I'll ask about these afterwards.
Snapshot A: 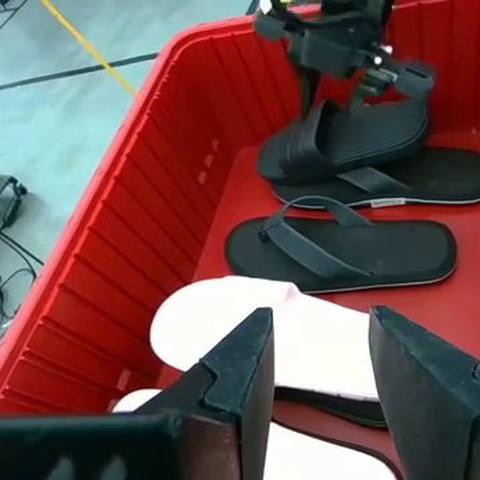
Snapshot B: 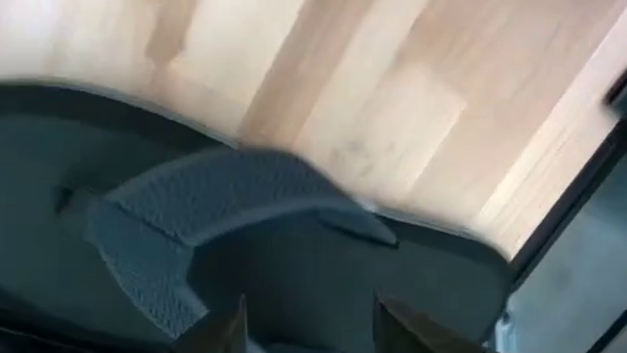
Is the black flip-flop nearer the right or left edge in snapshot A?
right

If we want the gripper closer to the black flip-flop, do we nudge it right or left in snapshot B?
left

